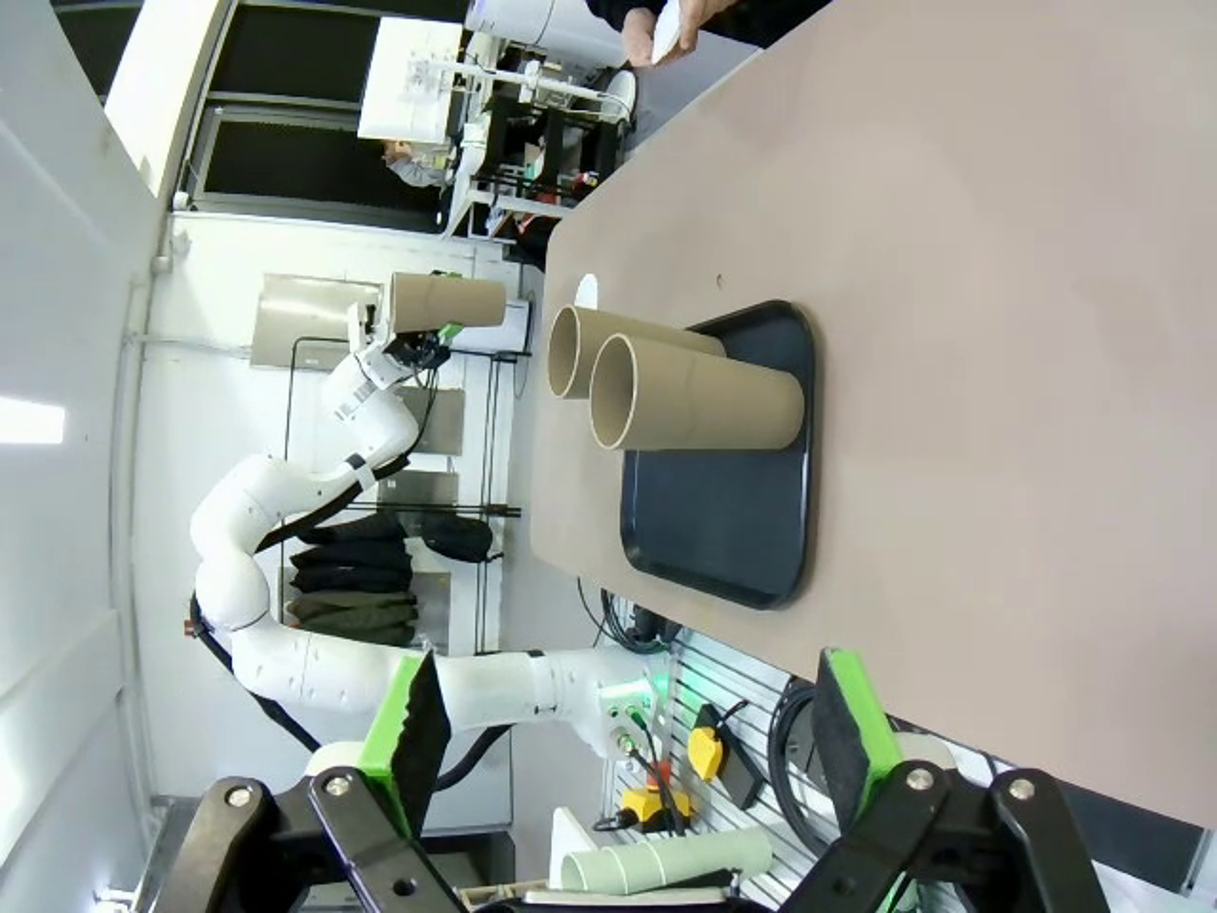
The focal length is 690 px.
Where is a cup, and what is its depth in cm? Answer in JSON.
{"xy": [660, 398], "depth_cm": 47.9}
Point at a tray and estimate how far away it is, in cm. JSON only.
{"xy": [715, 522], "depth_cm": 65.8}
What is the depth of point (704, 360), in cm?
50.8
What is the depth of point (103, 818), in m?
2.770
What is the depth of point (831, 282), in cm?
51.6
